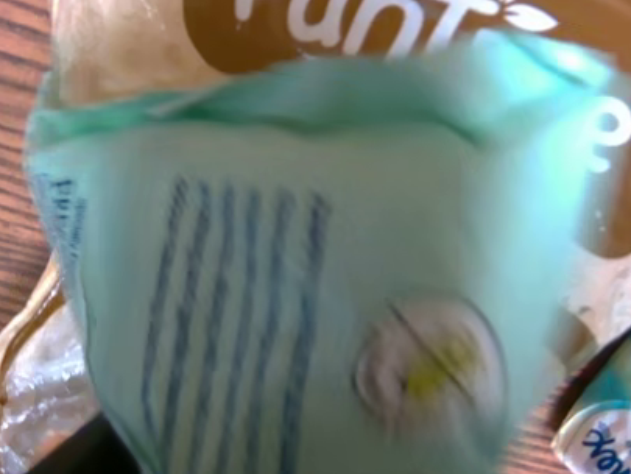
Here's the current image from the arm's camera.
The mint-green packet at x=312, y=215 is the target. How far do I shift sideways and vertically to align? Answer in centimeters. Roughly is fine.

right: 1 cm, then up: 5 cm

